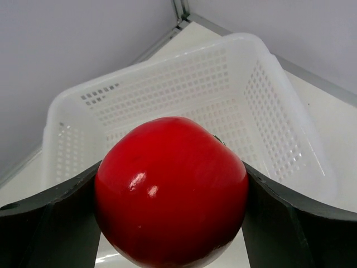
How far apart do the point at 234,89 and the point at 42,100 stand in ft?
1.297

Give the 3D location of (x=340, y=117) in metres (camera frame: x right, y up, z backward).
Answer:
(0.257, 0.028, -0.342)

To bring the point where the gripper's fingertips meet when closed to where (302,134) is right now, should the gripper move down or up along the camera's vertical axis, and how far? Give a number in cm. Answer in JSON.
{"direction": "up", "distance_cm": 2.2}

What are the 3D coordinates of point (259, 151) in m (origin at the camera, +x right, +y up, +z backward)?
(0.125, -0.025, -0.338)

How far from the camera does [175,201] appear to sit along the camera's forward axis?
8.5 centimetres

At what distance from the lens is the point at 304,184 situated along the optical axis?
0.789 ft

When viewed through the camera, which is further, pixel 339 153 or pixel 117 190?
pixel 339 153

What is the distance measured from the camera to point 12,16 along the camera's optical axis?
0.345 m

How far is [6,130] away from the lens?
17.66 inches

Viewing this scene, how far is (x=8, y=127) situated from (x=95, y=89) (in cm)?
24.4

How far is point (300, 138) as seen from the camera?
0.246m

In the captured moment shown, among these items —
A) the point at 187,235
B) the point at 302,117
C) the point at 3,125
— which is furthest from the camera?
the point at 3,125

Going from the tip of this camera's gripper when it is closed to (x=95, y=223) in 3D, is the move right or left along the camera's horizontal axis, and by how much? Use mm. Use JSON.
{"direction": "left", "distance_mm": 40}

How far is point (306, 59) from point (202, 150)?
1.253 ft

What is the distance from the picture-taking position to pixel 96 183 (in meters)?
0.105

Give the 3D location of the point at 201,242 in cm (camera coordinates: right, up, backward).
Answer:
(0.9, -4.3, -8.7)

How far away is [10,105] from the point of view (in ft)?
1.390

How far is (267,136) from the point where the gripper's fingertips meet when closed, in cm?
21.9

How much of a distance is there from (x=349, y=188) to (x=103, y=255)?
37.0 cm

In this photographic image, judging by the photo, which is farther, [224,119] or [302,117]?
[224,119]

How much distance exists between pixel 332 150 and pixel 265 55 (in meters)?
0.175

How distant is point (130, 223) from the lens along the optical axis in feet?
0.282

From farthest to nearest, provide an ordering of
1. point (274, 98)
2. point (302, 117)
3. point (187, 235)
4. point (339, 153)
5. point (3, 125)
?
point (3, 125)
point (339, 153)
point (274, 98)
point (302, 117)
point (187, 235)

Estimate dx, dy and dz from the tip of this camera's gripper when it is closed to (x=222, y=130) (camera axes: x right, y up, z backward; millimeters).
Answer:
(78, 30, -221)

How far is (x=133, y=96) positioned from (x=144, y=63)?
0.212 ft

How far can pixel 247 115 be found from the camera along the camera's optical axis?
36.7 centimetres
